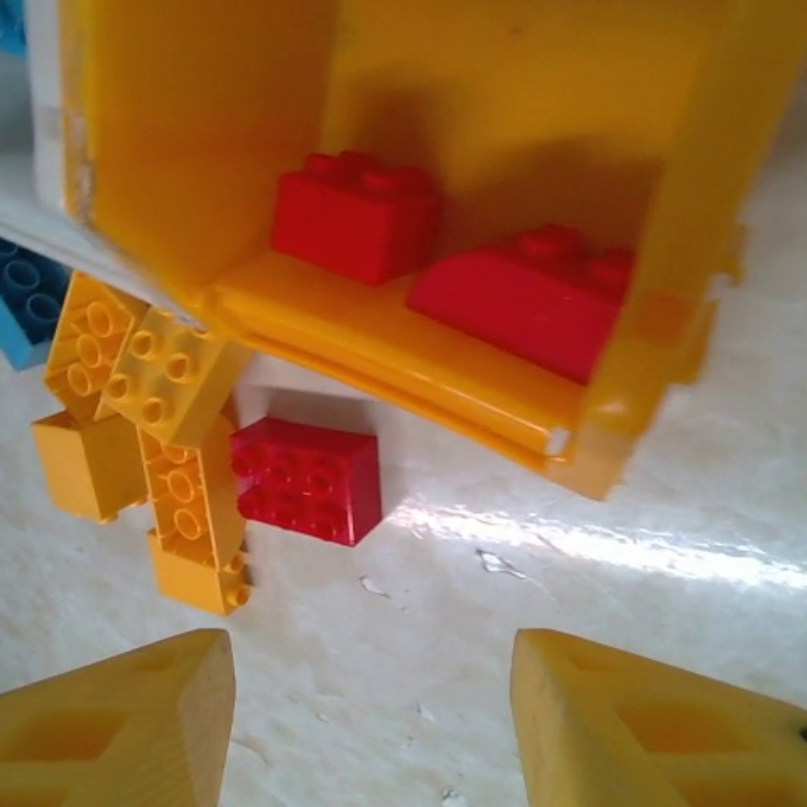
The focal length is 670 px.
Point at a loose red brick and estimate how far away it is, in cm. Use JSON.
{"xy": [309, 476], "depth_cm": 20.9}
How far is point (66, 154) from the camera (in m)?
0.13
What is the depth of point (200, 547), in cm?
25.5
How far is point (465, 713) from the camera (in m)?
0.24
